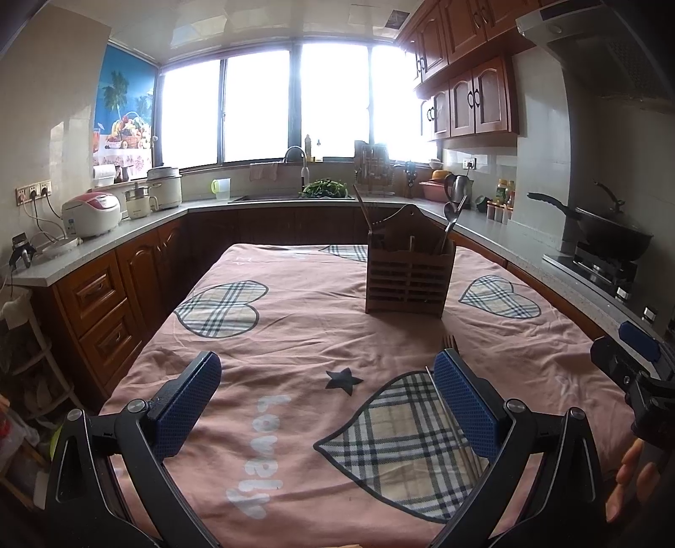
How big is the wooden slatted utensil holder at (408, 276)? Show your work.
True span ≈ 18.9 cm
Edges: (407, 312), (414, 205)
Apparent span = √((414 − 407)² + (312 − 205)²) = 107 px
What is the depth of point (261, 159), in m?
2.050
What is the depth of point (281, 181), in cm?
194.0
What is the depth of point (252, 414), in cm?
24.6
